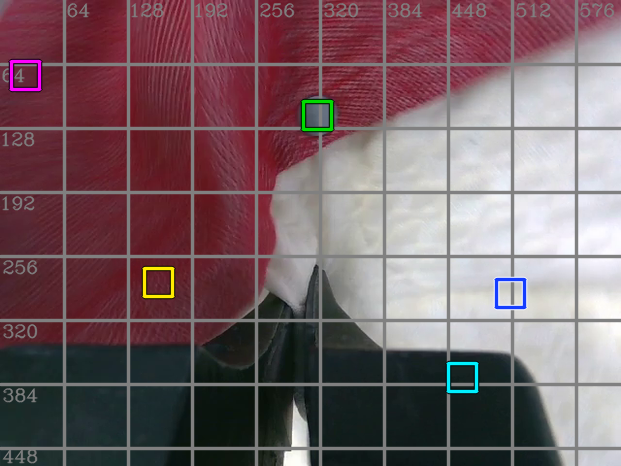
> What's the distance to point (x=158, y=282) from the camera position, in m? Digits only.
0.126
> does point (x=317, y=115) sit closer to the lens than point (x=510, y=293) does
Yes.
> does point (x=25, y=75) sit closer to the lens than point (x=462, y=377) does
No.
